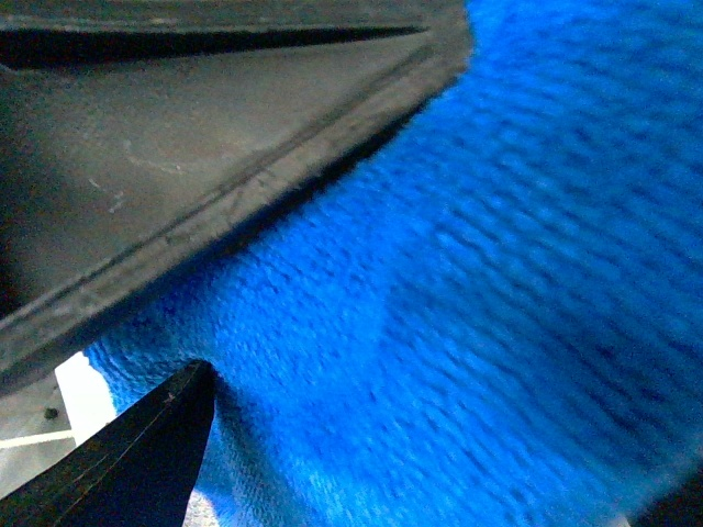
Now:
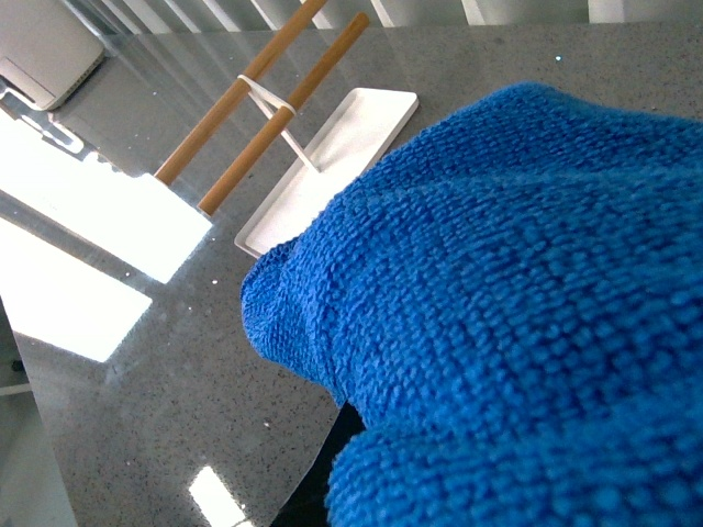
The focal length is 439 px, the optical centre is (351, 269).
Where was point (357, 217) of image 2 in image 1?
moved
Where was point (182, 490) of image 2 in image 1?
out of view
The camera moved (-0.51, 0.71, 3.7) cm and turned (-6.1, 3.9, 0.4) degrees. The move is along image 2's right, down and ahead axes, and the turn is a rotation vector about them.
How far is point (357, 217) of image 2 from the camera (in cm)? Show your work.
Match in image 1: it moved, so can't triangulate
Depth by eye ≈ 7.6 cm
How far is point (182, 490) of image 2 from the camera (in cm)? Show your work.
Match in image 1: out of view, so can't triangulate
Depth by eye ≈ 36.9 cm
